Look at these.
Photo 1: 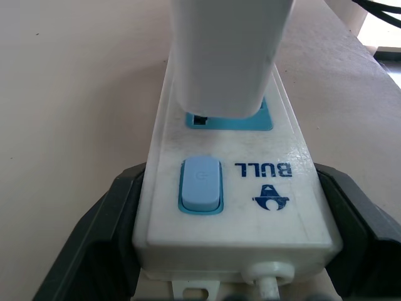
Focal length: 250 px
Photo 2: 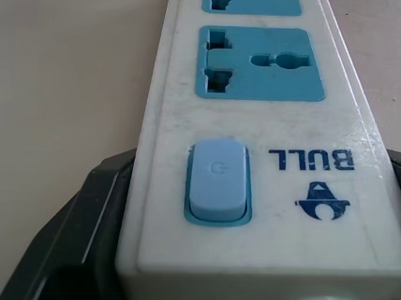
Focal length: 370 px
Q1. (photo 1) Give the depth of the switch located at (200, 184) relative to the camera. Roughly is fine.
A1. 0.07 meters

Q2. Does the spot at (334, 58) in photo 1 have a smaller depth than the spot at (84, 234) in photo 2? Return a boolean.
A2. false

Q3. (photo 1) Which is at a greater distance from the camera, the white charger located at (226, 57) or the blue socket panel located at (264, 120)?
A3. the blue socket panel

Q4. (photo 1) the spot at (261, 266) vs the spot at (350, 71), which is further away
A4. the spot at (350, 71)

